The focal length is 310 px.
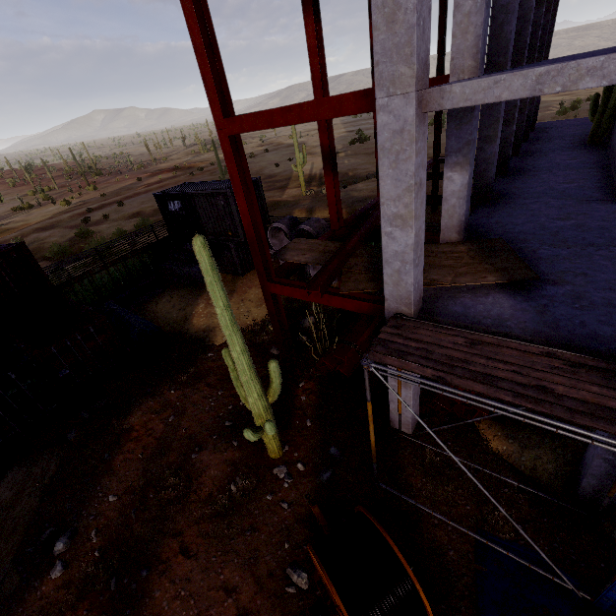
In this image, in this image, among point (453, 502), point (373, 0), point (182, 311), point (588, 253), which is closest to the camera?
point (373, 0)

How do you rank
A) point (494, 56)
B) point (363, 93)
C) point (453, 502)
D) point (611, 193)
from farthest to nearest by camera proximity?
point (611, 193) > point (494, 56) > point (453, 502) > point (363, 93)

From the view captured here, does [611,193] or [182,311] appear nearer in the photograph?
[611,193]

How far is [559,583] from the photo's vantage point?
563 centimetres

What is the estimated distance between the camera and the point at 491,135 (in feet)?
34.7

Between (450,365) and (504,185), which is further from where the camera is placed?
(504,185)

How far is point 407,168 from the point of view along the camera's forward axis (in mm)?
5012

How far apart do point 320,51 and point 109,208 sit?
204ft

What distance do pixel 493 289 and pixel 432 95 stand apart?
4.29 meters

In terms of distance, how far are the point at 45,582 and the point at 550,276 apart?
1317cm

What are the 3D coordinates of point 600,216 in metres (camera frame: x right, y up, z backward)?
(8.46, 2.63, -9.12)

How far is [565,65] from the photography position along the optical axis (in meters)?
3.70

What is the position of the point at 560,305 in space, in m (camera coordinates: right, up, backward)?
(4.95, 0.05, -6.19)

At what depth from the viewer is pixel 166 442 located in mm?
9696

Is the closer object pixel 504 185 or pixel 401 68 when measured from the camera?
pixel 401 68

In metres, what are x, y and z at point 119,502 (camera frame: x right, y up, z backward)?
(-4.98, -5.13, -8.32)

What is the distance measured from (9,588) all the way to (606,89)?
1104 inches

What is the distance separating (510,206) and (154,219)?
46.5 metres

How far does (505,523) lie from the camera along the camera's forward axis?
254 inches

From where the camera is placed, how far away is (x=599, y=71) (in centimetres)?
358

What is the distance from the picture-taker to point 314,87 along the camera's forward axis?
30.2ft

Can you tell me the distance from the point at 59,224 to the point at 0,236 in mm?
9130

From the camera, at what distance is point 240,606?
6.16 metres
